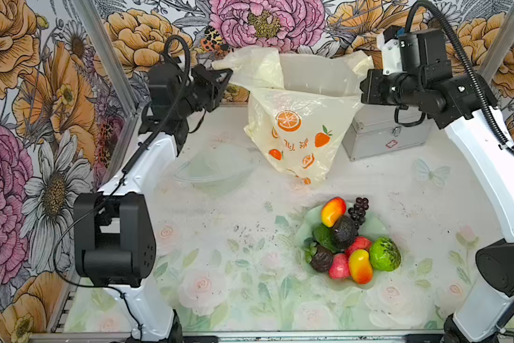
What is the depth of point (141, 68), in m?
1.178
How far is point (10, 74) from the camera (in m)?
0.729
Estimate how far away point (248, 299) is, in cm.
82.5
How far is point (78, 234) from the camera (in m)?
0.487
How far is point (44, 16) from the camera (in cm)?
83.3
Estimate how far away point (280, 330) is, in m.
0.786
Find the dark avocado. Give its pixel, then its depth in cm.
(346, 229), 83.0 cm
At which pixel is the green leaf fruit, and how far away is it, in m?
(323, 234), 0.864 m
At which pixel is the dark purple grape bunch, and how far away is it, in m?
(357, 213), 0.903 m
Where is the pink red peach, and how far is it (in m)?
(339, 269), 0.814 m
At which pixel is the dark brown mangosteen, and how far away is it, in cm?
(322, 260), 80.8 cm
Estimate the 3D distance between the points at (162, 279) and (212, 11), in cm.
73.1
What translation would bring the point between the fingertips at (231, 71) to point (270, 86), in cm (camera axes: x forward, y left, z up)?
-1.2, -9.7, -3.8
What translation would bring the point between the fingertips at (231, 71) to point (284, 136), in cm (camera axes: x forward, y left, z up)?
-3.3, -12.9, -16.0
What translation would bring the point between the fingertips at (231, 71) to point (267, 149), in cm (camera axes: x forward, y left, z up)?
4.3, -8.6, -19.2
